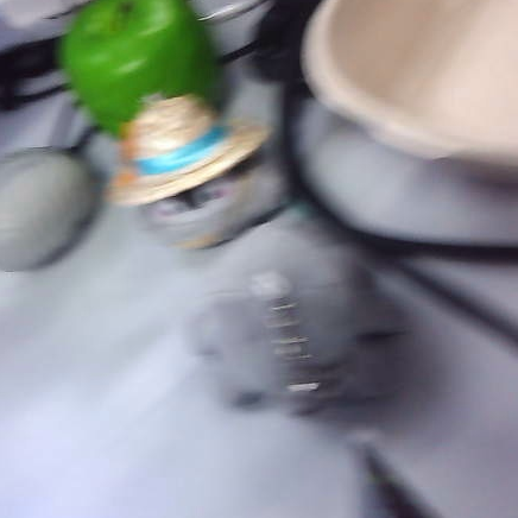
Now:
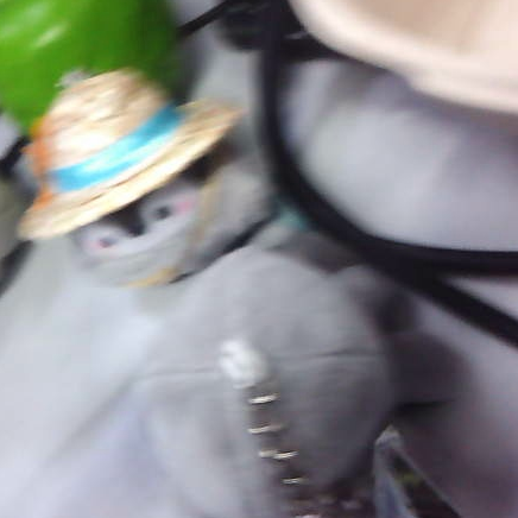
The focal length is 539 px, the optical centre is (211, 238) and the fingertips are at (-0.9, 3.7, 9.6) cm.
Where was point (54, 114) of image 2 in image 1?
[139, 123]
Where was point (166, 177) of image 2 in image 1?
[221, 171]
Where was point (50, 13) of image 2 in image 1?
[133, 49]
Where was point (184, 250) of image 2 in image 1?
[224, 222]
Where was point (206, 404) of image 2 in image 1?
[247, 309]
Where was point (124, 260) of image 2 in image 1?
[180, 226]
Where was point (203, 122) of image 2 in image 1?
[244, 136]
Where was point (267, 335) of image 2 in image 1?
[290, 271]
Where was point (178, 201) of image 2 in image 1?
[223, 188]
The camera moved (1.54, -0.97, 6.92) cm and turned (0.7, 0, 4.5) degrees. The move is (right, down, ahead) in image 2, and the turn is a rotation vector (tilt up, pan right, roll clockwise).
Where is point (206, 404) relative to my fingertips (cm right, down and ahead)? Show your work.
Match in image 1: (247, 309)
Lens distortion: small
Corrected for the turn = (247, 309) rotated by (-0.7, 0, -4.5) degrees = (253, 313)
Disparity in y = 313 - 404 = -91 px
Pixels from centre = 313 - 238 = 75 px
Depth = (focal length · move down - pixels from centre · move ahead) / disparity = (539 · (-0.97) - 75 · 6.92) / (-91) = (-522.83 - 519) / (-91) = -1041.83 / (-91) = 11.4 cm
Right of the camera = (x - centre x) · depth / focal length = (206 - 211) · 11.4 / 539 = -0.1 cm
Down from the camera = (y - centre y) · depth / focal length = (404 - 238) · 11.4 / 539 = 3.5 cm
From the fingertips = (right, down, depth) - fingertips = (-0.1, 3.5, 11.4) - (-0.9, 3.7, 9.6) = (0.8, -0.2, 1.8) cm
Would the fingertips close on that exact spot? no
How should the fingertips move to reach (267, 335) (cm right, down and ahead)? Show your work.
Match in image 1: (290, 271)
Lens distortion: small
Corrected for the turn = (290, 271) rotated by (-0.7, 0, -4.5) degrees = (293, 271)
Disparity in y = 271 - 335 = -64 px
Pixels from centre = 271 - 238 = 33 px
Depth = (focal length · move down - pixels from centre · move ahead) / disparity = (539 · (-0.97) - 33 · 6.92) / (-64) = (-522.83 - 228.36) / (-64) = -751.19 / (-64) = 11.7 cm
Right of the camera = (x - centre x) · depth / focal length = (267 - 211) · 11.7 / 539 = 1.2 cm
Down from the camera = (y - centre y) · depth / focal length = (335 - 238) · 11.7 / 539 = 2.1 cm
From the fingertips = (right, down, depth) - fingertips = (1.2, 2.1, 11.7) - (-0.9, 3.7, 9.6) = (2.1, -1.6, 2.1) cm
Would the fingertips close on that exact spot? no
